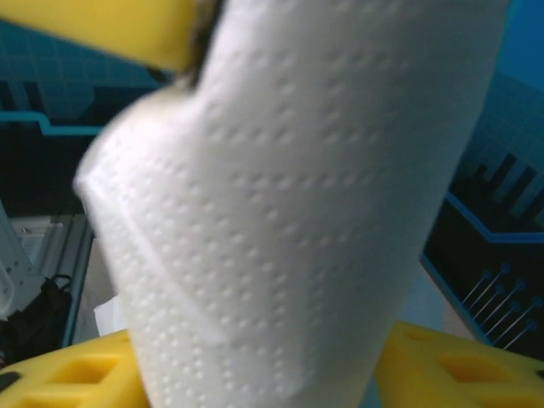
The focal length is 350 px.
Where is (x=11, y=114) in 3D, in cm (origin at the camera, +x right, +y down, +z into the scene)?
(-45.3, -15.6, 59.6)

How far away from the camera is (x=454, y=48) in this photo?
4.2cm

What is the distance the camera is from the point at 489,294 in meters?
0.66

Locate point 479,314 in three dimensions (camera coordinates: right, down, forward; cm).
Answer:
(41.2, 22.0, 68.3)

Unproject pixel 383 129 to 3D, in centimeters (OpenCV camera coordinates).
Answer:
(1.4, -0.9, 4.3)

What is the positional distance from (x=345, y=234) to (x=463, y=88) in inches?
0.97

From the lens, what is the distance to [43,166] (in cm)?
67.1

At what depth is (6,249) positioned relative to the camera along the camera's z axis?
39.1 cm

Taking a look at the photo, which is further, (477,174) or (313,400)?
(477,174)

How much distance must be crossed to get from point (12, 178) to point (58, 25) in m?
0.80

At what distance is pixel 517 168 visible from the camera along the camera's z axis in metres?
0.60

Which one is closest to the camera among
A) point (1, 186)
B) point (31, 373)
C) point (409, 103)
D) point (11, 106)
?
point (409, 103)

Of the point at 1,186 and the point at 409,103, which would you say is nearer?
the point at 409,103

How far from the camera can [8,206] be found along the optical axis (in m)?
0.71

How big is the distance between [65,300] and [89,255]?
0.372ft

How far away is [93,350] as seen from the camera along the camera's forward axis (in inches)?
2.83

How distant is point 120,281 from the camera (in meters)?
0.05

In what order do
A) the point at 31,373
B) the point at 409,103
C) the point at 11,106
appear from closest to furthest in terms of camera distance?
the point at 409,103 → the point at 31,373 → the point at 11,106

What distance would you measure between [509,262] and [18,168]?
937 mm

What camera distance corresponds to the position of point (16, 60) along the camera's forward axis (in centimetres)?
54.7

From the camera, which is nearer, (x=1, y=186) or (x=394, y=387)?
(x=394, y=387)
